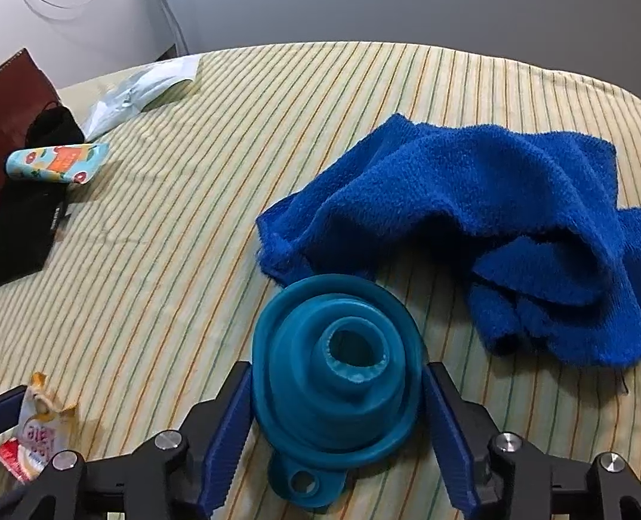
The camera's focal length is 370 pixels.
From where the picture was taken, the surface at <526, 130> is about 179 mm away.
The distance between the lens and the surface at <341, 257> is 131 mm.
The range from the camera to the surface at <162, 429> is 124 mm.
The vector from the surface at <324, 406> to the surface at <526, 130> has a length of 185 mm.
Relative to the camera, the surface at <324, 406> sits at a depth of 95 mm.
